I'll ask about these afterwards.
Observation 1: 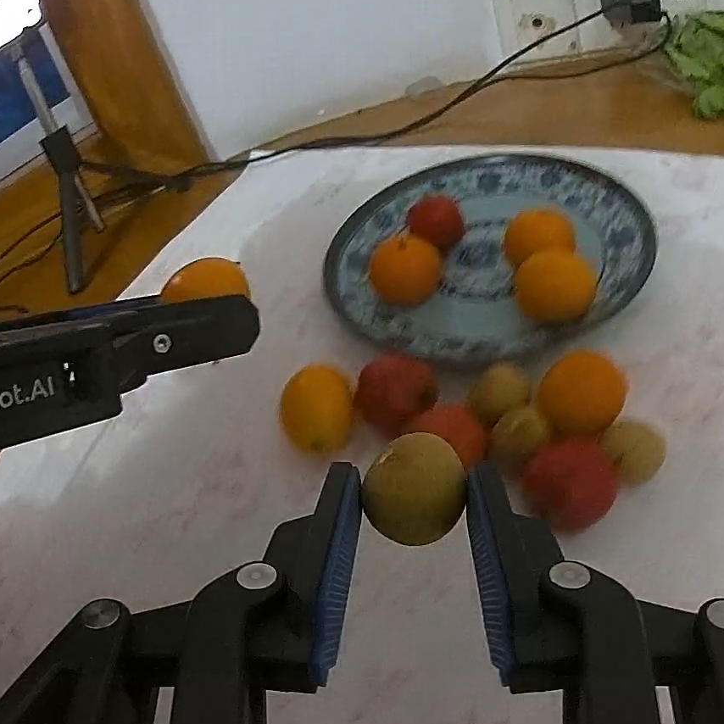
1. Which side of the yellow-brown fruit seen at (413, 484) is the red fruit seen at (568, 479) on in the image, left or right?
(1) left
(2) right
(2) right
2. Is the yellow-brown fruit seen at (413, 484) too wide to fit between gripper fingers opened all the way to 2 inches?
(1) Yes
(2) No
(2) No
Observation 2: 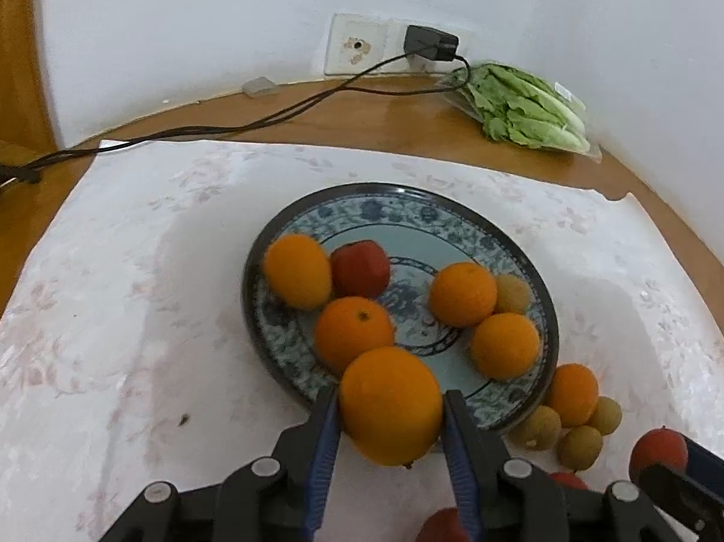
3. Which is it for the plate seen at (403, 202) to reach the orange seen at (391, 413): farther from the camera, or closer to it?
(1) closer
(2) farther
(1) closer
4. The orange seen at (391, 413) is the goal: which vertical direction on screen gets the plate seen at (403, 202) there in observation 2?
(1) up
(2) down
(2) down
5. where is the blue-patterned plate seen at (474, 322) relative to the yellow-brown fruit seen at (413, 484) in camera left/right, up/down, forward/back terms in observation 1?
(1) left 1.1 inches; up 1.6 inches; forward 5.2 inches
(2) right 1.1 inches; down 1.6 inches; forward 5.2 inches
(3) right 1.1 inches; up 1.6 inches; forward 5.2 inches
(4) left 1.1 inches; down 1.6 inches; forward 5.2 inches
(3) right 1.1 inches; up 1.6 inches; forward 5.2 inches
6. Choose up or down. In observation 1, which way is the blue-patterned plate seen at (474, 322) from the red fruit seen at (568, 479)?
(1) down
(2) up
(2) up
